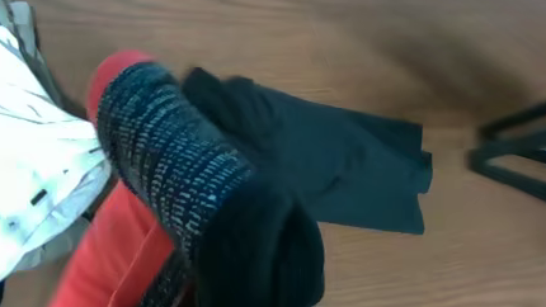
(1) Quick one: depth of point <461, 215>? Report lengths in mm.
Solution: 479 mm
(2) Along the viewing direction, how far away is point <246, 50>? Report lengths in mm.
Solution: 492 mm
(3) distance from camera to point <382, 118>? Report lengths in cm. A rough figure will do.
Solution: 50 cm
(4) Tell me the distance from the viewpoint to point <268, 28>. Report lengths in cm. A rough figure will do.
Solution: 51 cm
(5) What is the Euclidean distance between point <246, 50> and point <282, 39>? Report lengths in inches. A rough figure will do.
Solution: 2 in
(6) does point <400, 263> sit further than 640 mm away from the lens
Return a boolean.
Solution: False
